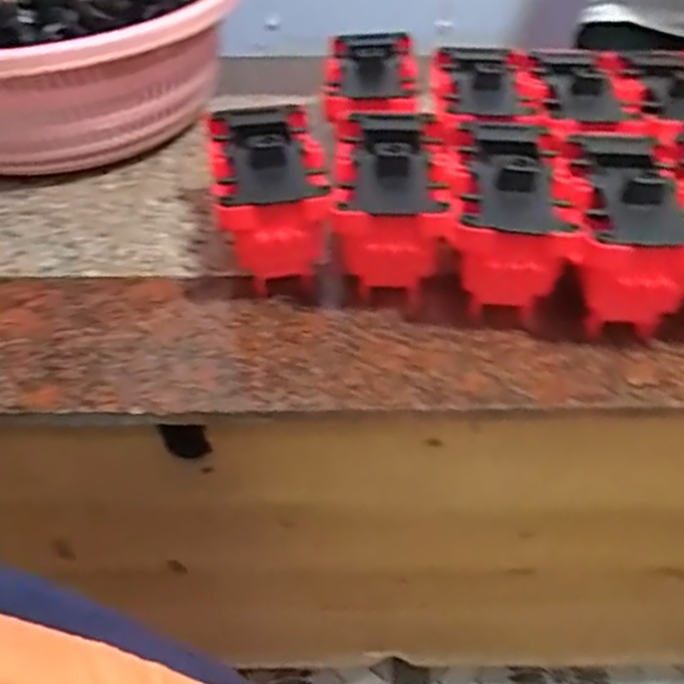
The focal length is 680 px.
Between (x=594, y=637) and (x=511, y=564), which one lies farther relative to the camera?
(x=594, y=637)

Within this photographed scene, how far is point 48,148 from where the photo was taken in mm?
577

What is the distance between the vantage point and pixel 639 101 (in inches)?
21.95

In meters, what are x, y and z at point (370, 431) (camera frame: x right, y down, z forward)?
(0.024, 0.073, 0.552)

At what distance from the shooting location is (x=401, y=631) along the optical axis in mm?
787

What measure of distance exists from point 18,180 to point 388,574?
20.66 inches

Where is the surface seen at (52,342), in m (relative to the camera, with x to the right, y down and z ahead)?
(-0.198, 0.000, 0.471)

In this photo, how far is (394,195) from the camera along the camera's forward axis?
460 mm

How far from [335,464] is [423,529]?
0.423 feet

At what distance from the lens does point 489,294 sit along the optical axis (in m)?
0.461

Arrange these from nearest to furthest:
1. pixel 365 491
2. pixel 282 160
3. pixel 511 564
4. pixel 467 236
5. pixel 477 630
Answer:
pixel 467 236
pixel 282 160
pixel 365 491
pixel 511 564
pixel 477 630

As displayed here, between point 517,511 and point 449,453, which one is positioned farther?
point 517,511

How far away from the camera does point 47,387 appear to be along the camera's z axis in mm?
444

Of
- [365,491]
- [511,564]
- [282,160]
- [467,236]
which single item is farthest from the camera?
[511,564]

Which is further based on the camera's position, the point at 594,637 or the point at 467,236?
the point at 594,637

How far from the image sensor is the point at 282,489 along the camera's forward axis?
1.987 feet

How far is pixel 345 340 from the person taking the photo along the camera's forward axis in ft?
1.544

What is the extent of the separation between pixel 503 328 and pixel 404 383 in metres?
0.090

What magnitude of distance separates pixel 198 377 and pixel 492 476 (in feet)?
0.920

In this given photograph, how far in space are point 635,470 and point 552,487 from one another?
0.071 m

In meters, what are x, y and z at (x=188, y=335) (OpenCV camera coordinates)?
(-0.108, -0.005, 0.479)

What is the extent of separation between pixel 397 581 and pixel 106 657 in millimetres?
585

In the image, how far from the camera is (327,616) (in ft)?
2.476
